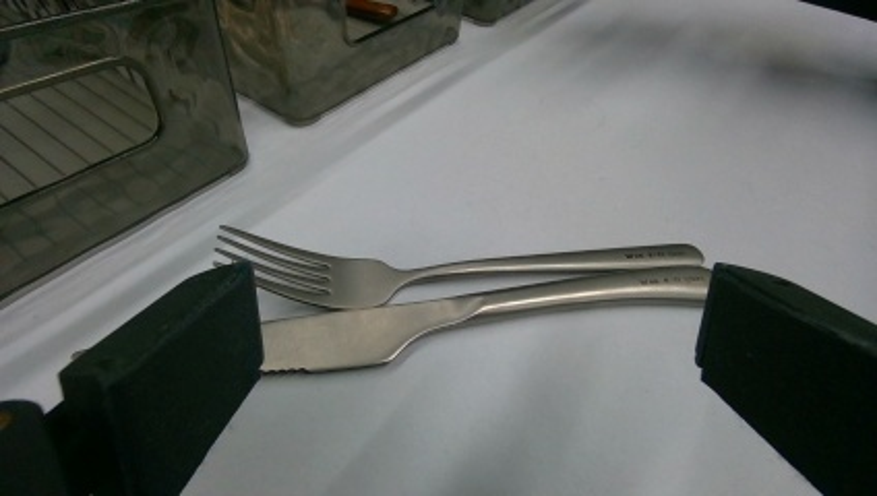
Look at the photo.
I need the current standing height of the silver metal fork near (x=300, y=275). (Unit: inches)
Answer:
As it sits, the silver metal fork near (x=300, y=275) is 0.6 inches tall.
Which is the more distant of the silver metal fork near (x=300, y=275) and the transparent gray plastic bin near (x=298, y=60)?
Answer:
Checking the silver metal fork near (x=300, y=275) against the transparent gray plastic bin near (x=298, y=60), the farther from the camera turns out to be the transparent gray plastic bin.
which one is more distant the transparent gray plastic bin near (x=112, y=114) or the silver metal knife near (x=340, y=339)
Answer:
Comparing the silver metal knife near (x=340, y=339) and the transparent gray plastic bin near (x=112, y=114), the more distant object is the transparent gray plastic bin.
